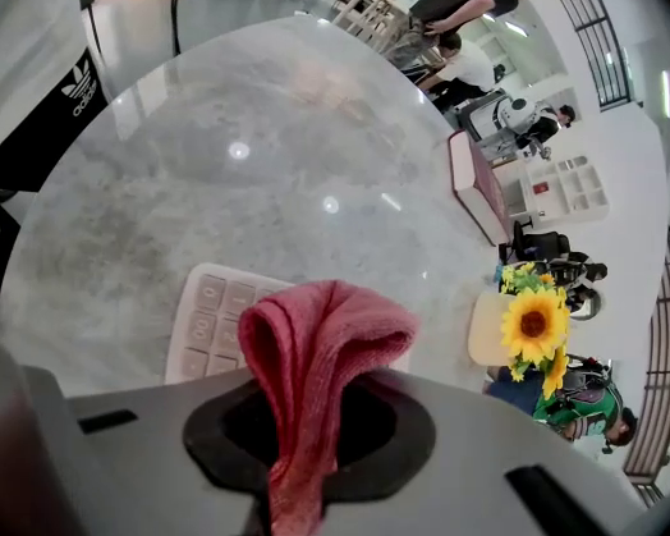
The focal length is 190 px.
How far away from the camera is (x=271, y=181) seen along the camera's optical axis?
138 millimetres

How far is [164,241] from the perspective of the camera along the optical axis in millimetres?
96

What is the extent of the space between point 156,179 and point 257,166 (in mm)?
75

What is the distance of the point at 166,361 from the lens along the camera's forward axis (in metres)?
0.089

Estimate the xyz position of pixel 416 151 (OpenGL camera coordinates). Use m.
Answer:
(0.126, 0.175, -0.259)

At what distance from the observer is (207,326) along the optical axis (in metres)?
0.094

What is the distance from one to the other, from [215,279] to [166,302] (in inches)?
1.50

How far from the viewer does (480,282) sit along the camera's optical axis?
0.333m

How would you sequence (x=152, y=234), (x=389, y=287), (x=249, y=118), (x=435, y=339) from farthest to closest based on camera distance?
(x=435, y=339) > (x=389, y=287) > (x=249, y=118) > (x=152, y=234)

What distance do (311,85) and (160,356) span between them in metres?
0.292

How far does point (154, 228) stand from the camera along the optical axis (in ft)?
0.303

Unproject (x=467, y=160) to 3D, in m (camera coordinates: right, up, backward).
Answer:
(0.242, 0.191, -0.290)

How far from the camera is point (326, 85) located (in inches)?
7.15

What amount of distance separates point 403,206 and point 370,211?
2.28 inches

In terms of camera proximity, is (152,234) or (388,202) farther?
(388,202)

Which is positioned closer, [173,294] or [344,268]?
[173,294]

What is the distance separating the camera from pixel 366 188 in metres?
0.190
